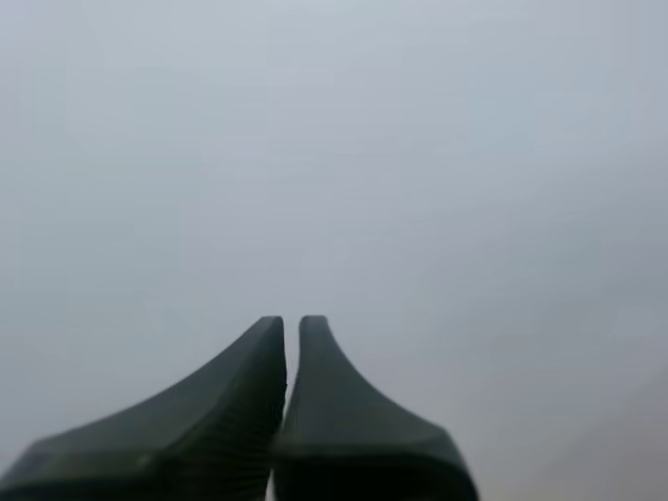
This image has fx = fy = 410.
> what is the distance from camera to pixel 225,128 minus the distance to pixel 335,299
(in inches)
-2.1
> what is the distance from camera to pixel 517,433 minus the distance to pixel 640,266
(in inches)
2.5
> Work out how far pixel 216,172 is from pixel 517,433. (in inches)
15.9
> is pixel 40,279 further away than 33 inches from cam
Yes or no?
No
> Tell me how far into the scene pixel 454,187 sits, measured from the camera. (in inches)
13.1
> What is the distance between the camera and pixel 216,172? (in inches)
12.6
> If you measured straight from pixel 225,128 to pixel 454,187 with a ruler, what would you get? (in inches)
7.4
